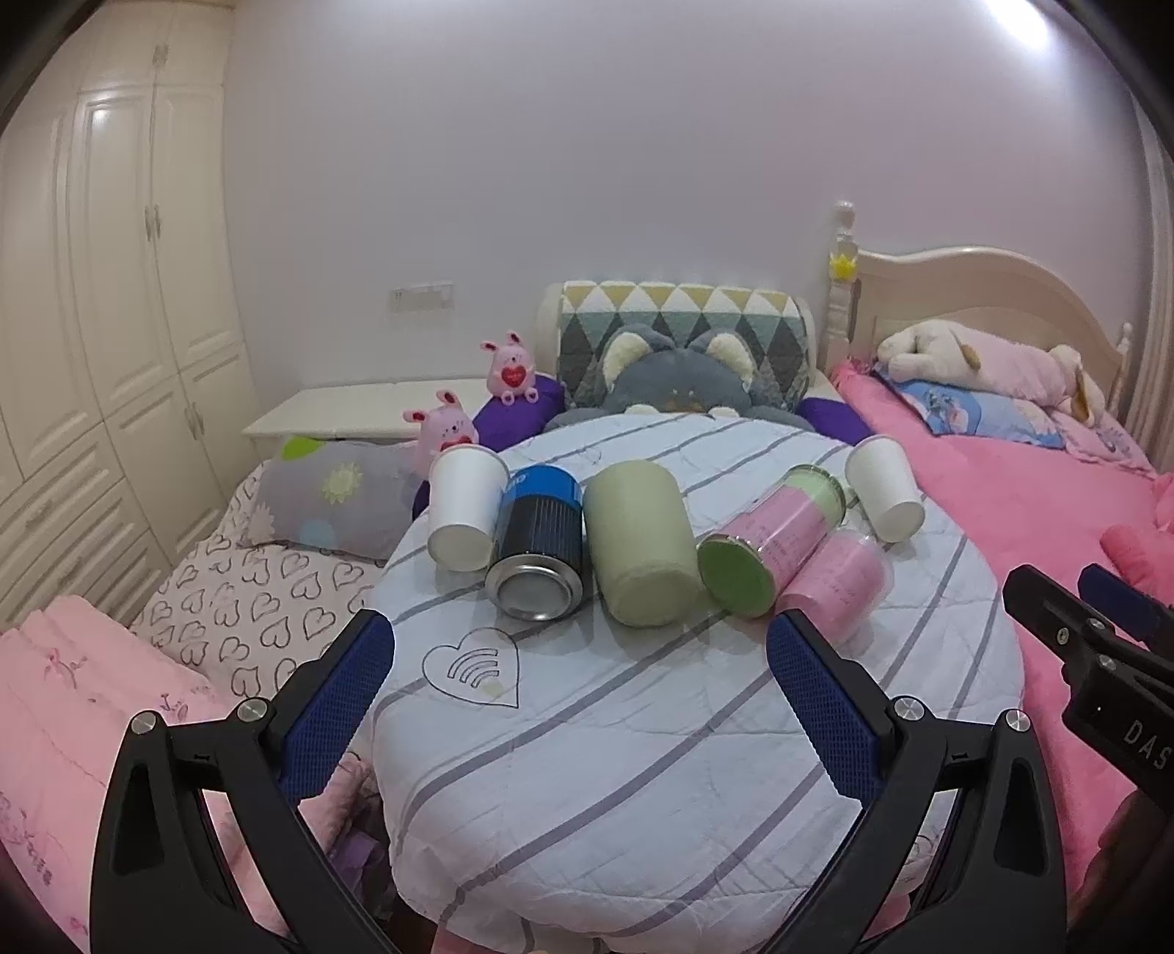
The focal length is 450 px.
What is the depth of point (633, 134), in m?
0.954
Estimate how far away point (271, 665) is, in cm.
69.7
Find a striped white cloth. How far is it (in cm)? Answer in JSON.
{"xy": [613, 787], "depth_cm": 19.2}
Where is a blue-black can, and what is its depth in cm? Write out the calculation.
Location: (536, 571)
Opposite edges: (494, 541), (582, 543)
Size in the image = sqrt((582 - 494)**2 + (543 - 541)**2) = 88 px
Physical size ~ 5.8 cm
Depth = focal length * physical size / size in the image = 450 * 5.8 / 88 = 29.7 cm
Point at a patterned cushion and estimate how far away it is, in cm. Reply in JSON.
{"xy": [768, 319], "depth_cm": 103.6}
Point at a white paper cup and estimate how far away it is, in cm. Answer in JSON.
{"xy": [467, 475], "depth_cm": 34.5}
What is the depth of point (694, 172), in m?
0.991
